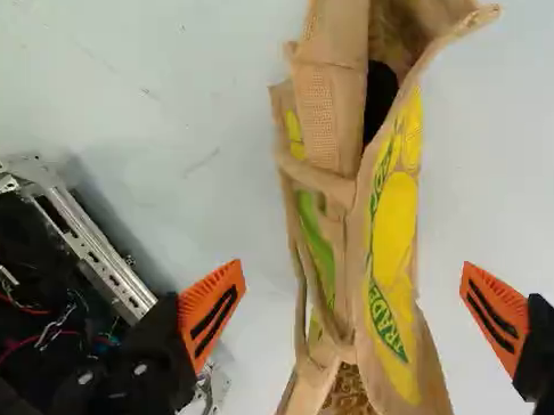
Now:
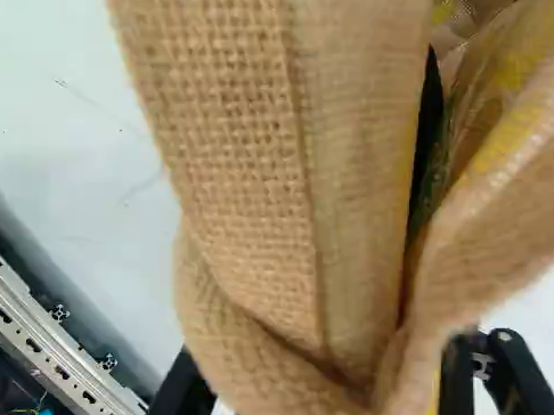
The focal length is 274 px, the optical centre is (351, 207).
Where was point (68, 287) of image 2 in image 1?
[134, 243]
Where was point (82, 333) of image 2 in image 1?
[142, 279]
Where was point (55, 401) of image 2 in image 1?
[125, 326]
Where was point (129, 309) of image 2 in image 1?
[180, 259]
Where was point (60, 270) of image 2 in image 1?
[129, 230]
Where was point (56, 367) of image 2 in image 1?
[129, 297]
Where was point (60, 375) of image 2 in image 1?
[132, 304]
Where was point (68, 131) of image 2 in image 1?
[147, 125]
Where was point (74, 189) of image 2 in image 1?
[147, 167]
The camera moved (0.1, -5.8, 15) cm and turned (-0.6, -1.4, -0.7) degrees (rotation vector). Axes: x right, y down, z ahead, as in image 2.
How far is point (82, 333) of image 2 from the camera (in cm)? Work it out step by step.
In image 1: (142, 279)
Lens distortion: too large to triangulate
Depth by eye ≈ 40.2 cm
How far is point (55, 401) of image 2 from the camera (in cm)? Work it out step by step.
In image 1: (125, 326)
Lens distortion: too large to triangulate
Depth by eye ≈ 35.4 cm
